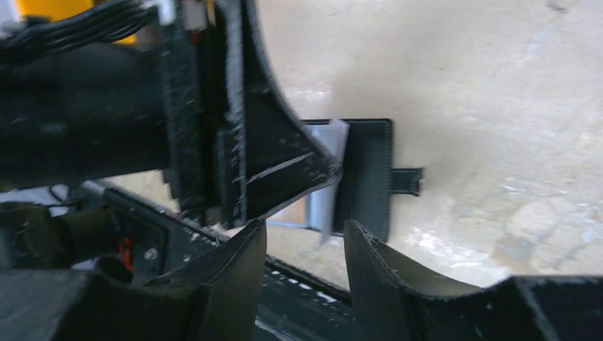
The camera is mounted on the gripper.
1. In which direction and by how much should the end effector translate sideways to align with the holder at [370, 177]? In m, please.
Right 0.055m
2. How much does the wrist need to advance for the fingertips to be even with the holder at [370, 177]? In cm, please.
9.3cm
